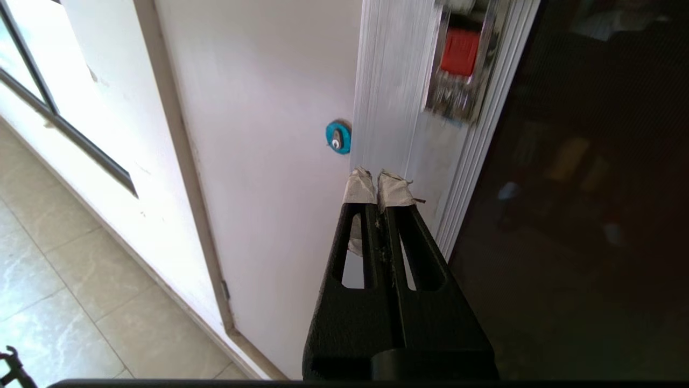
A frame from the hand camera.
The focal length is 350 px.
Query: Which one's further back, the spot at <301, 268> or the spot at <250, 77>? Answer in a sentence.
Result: That would be the spot at <301, 268>.
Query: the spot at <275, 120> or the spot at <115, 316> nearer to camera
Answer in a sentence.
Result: The spot at <275, 120> is closer.
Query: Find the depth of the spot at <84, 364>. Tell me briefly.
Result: 1.41 m from the camera.
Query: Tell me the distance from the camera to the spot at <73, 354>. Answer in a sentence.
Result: It's about 1.44 m away.
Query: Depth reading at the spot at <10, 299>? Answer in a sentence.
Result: I'd estimate 1.64 m.
